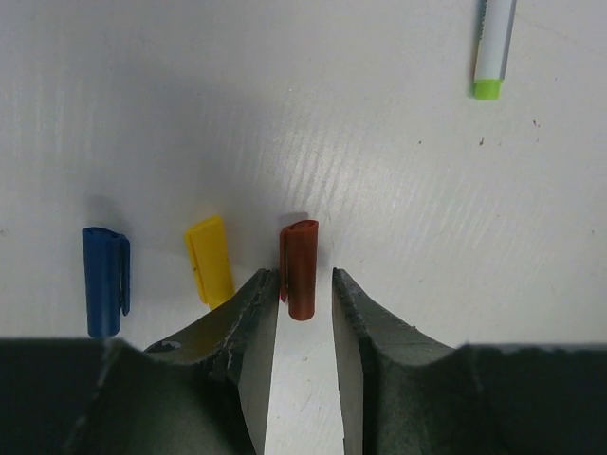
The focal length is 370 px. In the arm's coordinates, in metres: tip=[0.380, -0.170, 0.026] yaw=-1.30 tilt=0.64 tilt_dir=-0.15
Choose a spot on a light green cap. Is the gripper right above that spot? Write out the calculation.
Light green cap: pixel (486, 87)
Spot straight below the gripper: (304, 276)
Gap right in the image ≈ 0.072 m
Gap up in the image ≈ 0.073 m
Image right, in the arm's axes = (cos(yaw), sin(yaw)) = (cos(-1.30), sin(-1.30)) = (0.267, -0.964)
Image up, in the arm's axes = (-sin(yaw), cos(yaw)) = (0.964, 0.267)
Move = gap right × image right + gap up × image up = 0.072 × (0.267, -0.964) + 0.073 × (0.964, 0.267) = (0.090, -0.050) m
Target = tip + move = (0.380, -0.170) + (0.090, -0.050) = (0.470, -0.220) m
Distance to move = √(0.090² + (-0.050)²) = 0.103 m
Lined up (within 0.02 m)? 0.103 ≥ 0.02, so no
